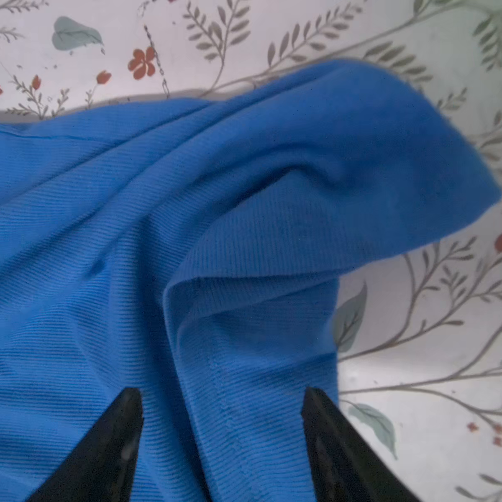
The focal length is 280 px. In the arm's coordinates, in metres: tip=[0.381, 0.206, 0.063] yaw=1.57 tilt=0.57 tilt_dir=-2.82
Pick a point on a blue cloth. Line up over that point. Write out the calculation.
Blue cloth: at (67, 258)
Spot straight below the gripper: (234, 369)
Error right in the image ≈ -0.079 m
Error up in the image ≈ 0.047 m
Image right, in the arm's axes = (cos(yaw), sin(yaw)) = (cos(1.57), sin(1.57)) = (0.001, 1.000)
Image up, in the arm's axes = (-sin(yaw), cos(yaw)) = (-1.000, 0.001)
Move = error right × image right + error up × image up = -0.079 × (0.001, 1.000) + 0.047 × (-1.000, 0.001) = (-0.047, -0.079) m
Target = tip + move = (0.381, 0.206) + (-0.047, -0.079) = (0.334, 0.127) m
Distance to move = √((-0.047)² + (-0.079)²) = 0.092 m
Lined up before the move (within 0.02 m)? 0.092 ≥ 0.02, so no
